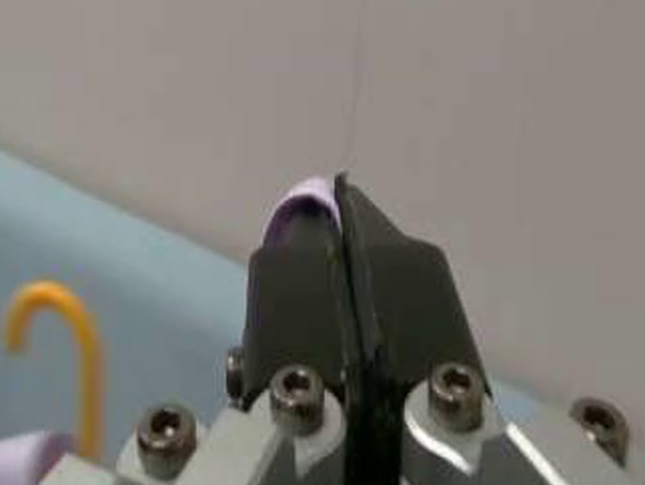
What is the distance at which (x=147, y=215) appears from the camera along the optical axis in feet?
2.623

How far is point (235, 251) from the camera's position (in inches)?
29.59

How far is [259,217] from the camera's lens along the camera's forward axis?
2.391 feet

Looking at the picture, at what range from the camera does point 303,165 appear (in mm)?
686
